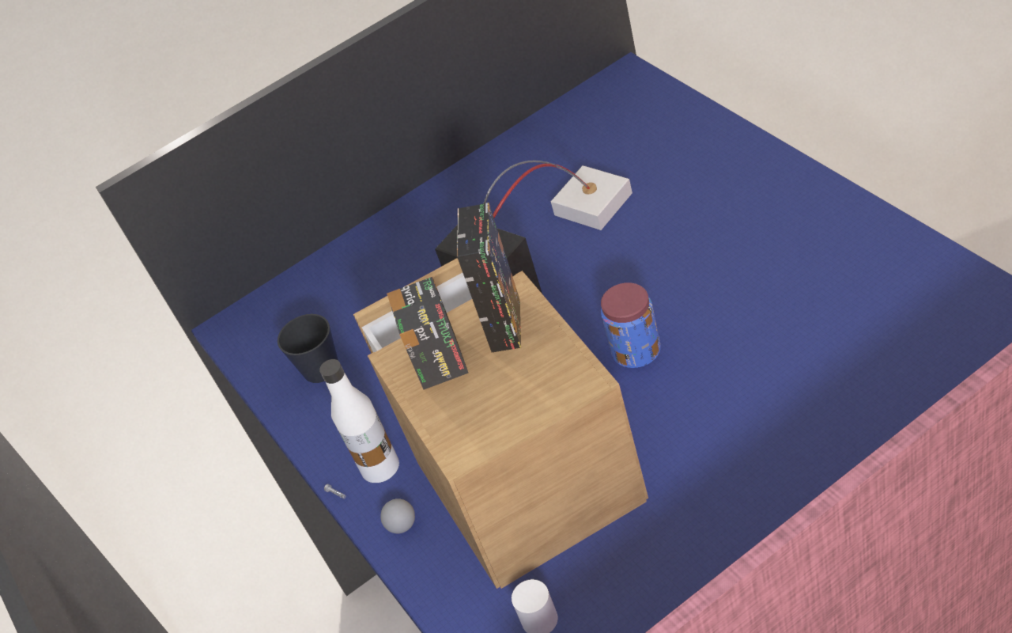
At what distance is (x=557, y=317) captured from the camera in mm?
1675

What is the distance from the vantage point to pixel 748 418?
1801mm

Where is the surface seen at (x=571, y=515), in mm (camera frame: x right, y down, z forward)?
(87, 265, 1681)

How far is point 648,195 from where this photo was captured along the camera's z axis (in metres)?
2.173

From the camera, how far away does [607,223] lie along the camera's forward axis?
2.148m

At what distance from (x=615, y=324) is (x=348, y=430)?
1.368 ft

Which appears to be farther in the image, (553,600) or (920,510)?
(553,600)

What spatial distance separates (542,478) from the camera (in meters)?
1.606

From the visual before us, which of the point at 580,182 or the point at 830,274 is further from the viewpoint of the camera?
the point at 580,182

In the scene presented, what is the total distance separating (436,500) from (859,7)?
8.709 feet

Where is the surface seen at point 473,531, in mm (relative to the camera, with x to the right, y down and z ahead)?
(-41, 274, 1609)

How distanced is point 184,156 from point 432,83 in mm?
464

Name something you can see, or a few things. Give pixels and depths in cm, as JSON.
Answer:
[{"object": "box", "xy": [489, 277], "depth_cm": 155.9}, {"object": "ball", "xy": [398, 516], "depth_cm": 177.2}]

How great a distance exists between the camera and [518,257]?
6.361ft

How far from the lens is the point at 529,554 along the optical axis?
1.688 meters

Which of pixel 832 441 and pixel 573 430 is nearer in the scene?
pixel 573 430

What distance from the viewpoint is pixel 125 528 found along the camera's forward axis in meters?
3.120

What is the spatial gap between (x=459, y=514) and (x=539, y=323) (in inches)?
10.72
